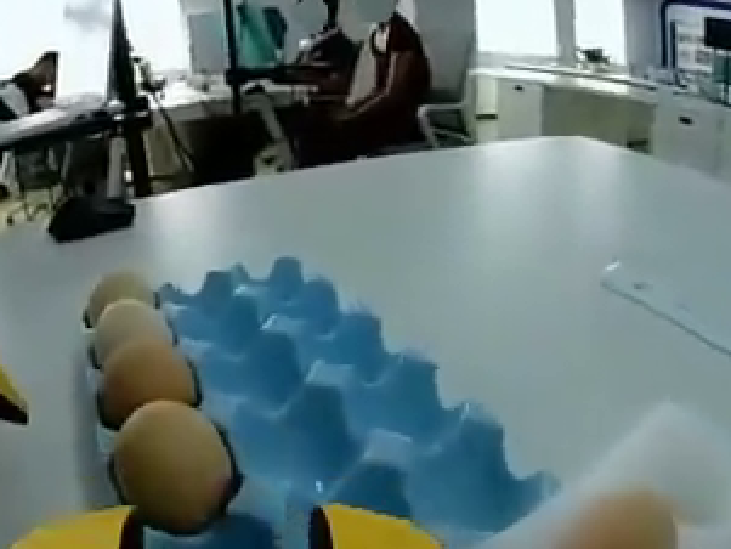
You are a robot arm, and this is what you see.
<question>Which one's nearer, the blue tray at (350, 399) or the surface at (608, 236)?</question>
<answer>The blue tray at (350, 399) is the nearer one.</answer>
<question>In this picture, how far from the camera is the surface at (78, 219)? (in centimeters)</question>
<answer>Around 47.5 centimeters.</answer>
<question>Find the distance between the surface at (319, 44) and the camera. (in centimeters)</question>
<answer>Roughly 239.2 centimeters.</answer>
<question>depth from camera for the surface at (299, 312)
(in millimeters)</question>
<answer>Around 285 millimeters.</answer>
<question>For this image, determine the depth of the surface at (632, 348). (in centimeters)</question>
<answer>Estimated at 30.0 centimeters.</answer>
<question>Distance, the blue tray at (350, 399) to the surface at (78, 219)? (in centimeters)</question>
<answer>Close to 41.4 centimeters.</answer>
